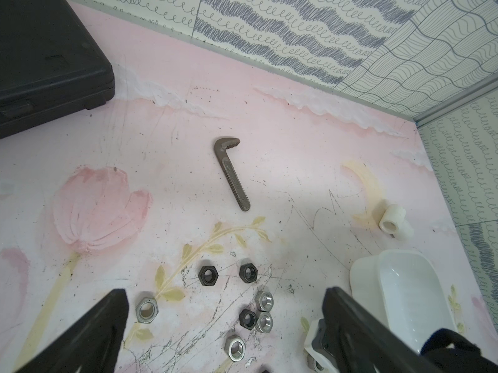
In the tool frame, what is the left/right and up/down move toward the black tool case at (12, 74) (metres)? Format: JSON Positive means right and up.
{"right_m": -0.256, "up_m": 0.084}
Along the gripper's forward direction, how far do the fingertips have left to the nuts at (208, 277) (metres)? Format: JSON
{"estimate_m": 0.159}
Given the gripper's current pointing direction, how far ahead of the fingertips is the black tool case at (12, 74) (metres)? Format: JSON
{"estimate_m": 0.215}
